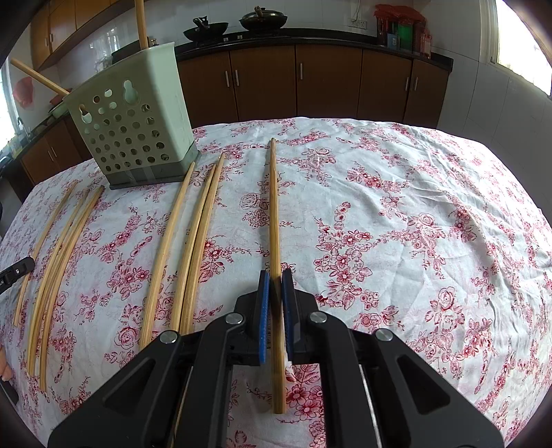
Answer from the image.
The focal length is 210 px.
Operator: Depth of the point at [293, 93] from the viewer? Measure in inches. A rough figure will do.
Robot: ~45 inches
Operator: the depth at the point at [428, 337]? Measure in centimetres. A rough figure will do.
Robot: ~9 centimetres
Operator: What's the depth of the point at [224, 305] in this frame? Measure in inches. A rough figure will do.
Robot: ~5 inches
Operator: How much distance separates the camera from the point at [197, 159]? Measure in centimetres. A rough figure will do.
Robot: ~23 centimetres
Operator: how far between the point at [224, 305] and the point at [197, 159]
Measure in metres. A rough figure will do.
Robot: ~0.18 metres
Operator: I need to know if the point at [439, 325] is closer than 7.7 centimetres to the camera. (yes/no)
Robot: no
